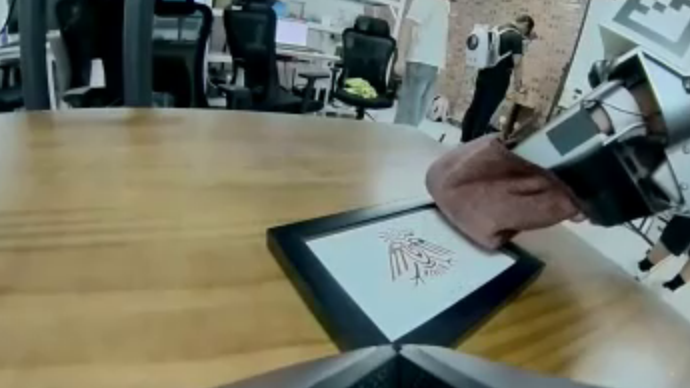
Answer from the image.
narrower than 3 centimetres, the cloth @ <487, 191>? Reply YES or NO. NO
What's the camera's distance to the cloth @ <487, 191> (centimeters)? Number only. 20.0
